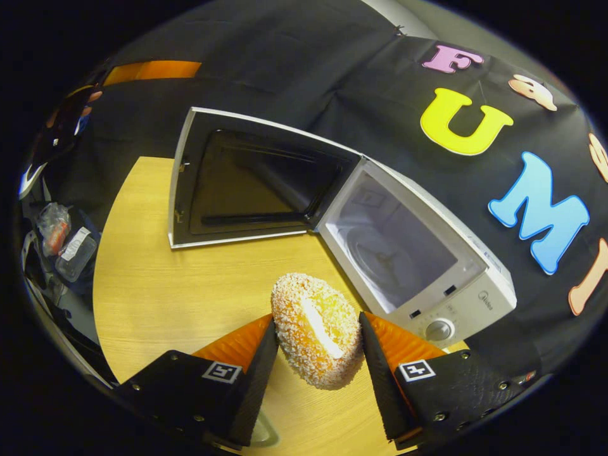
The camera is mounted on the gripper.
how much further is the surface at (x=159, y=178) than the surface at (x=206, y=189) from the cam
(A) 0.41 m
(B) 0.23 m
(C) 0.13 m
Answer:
C
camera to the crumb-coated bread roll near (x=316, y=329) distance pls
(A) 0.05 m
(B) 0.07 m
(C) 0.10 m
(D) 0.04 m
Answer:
C
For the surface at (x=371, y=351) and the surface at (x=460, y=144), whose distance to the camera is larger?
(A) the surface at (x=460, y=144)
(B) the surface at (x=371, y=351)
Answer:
A
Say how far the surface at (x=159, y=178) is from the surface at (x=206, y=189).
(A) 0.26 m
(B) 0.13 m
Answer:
A
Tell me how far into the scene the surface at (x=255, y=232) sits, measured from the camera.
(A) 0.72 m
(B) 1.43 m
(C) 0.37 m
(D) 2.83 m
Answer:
C
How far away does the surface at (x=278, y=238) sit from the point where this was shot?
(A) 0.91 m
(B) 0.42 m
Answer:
B
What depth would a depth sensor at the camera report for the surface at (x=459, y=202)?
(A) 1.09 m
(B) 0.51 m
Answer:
B
